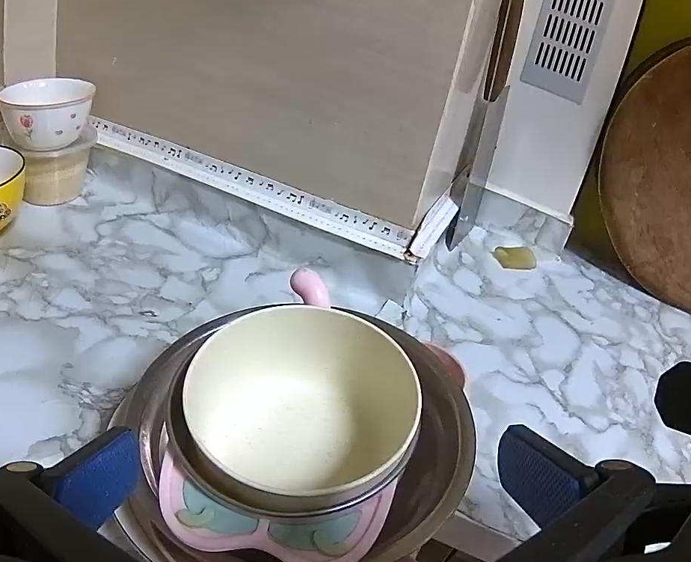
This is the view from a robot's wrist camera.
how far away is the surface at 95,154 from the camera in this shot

62.9 centimetres

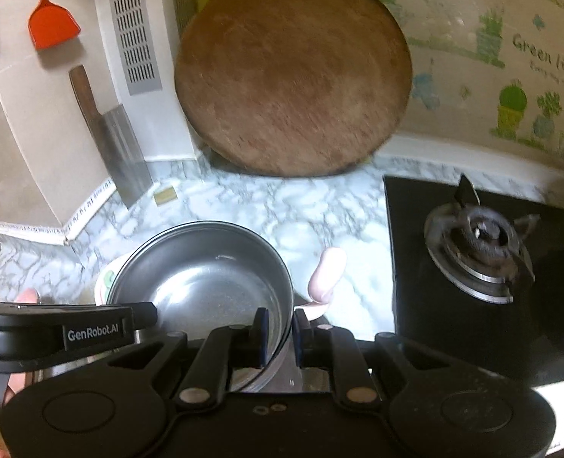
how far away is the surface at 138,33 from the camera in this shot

36.9 centimetres

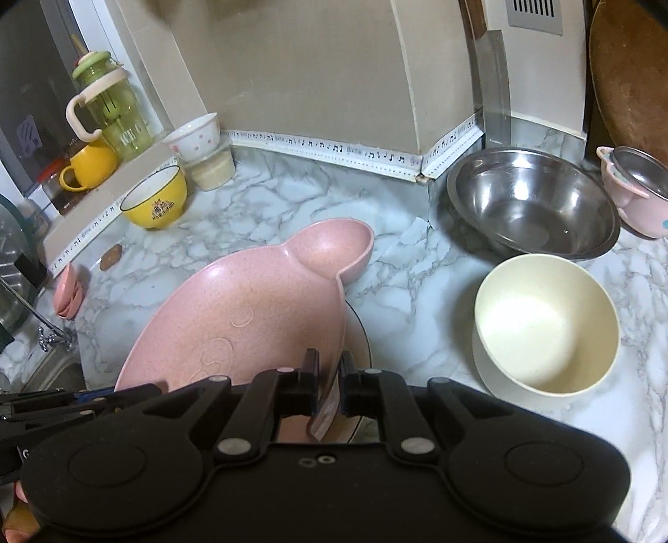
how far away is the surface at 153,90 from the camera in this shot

47.1 centimetres

